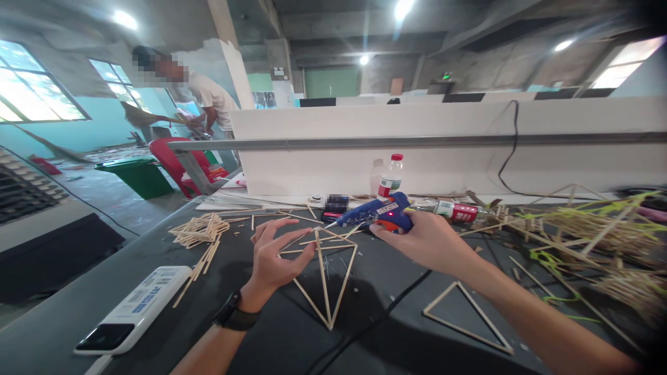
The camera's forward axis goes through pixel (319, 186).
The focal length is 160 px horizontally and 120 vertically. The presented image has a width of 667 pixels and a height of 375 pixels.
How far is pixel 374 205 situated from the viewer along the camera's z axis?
0.23 metres

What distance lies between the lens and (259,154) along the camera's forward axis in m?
0.59

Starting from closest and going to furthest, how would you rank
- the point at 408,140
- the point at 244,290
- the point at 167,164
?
the point at 244,290 → the point at 408,140 → the point at 167,164

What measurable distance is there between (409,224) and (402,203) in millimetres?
42

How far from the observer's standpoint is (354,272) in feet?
1.14

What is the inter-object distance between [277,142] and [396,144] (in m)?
0.41

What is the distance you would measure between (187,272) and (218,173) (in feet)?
5.17

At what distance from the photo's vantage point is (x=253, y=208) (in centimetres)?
58.4

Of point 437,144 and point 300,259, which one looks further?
point 437,144

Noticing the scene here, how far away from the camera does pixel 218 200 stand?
0.63 metres

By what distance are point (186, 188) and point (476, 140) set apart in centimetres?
228.7

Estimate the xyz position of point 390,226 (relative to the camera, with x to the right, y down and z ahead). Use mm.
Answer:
(103, 77, 238)

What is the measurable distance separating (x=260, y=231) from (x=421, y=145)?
61.6cm

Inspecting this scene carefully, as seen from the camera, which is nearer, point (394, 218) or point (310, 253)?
point (394, 218)

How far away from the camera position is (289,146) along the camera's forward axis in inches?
21.41

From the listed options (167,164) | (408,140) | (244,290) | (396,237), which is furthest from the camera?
(167,164)

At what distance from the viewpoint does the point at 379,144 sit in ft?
1.92

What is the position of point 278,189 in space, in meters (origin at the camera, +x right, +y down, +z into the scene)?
(-0.163, 0.013, 0.652)

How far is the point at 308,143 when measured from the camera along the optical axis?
553 millimetres

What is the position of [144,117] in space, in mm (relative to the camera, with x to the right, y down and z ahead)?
(-1593, -843, 1483)

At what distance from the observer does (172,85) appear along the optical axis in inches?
259.99

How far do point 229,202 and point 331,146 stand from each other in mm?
470
